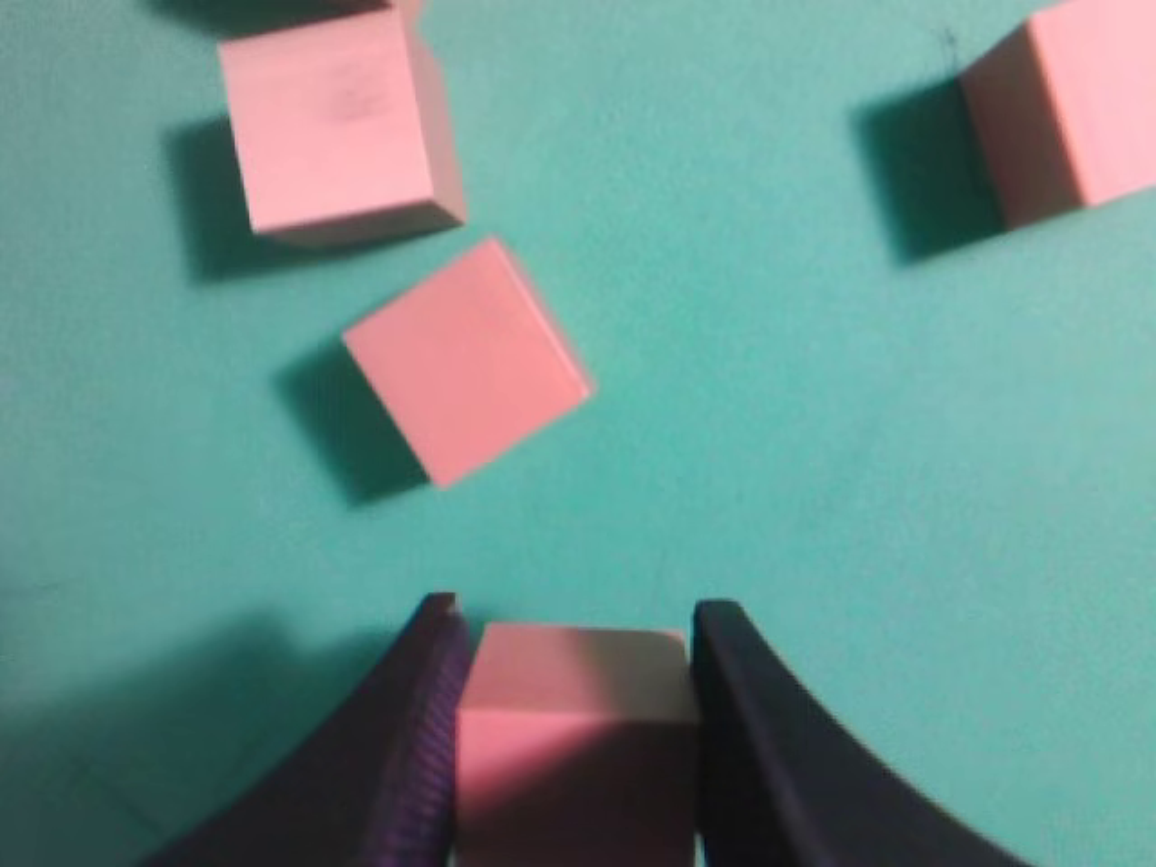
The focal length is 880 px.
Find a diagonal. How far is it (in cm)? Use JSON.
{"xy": [466, 360], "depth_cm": 14.3}
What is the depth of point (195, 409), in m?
0.177
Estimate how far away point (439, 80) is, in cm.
16.9
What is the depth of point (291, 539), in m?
0.177
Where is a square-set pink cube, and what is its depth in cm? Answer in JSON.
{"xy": [336, 123], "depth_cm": 14.1}
